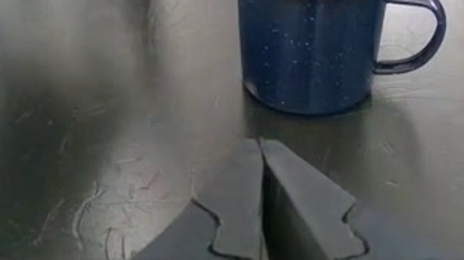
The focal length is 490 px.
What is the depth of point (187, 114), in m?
0.30
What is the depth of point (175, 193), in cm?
25.1
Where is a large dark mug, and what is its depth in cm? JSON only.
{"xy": [313, 3], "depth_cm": 24.6}
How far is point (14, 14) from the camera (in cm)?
42.8
